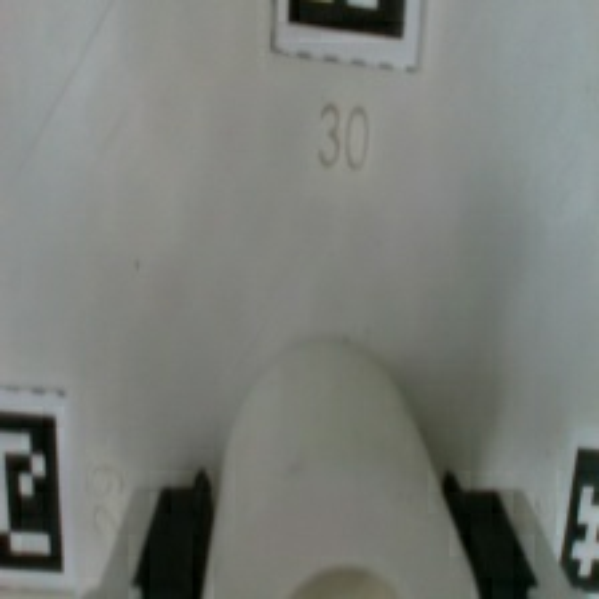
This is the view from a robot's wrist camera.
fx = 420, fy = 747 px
**Question:** Along the viewing direction, how far away is the spot at pixel (180, 180) (inches)?
**Answer:** 3.5 inches.

**Question:** Estimate depth: the spot at pixel (332, 284). [inches]
**Answer:** 3.7 inches.

**Question:** Find the distance between the spot at pixel (30, 552) and the spot at pixel (354, 145). [inches]
**Answer:** 3.6 inches.

**Question:** How far into the scene is the spot at pixel (129, 316), counting from the camera (inches)?
**Answer:** 3.6 inches.

